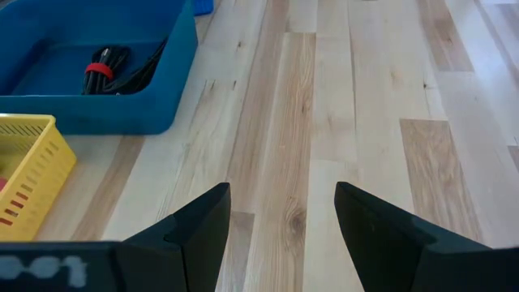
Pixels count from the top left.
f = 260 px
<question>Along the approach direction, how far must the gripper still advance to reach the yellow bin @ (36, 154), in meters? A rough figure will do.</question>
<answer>0.11 meters.</answer>
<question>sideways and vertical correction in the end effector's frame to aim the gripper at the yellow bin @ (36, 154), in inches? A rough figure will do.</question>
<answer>Left: 8 inches; down: 1 inch.</answer>
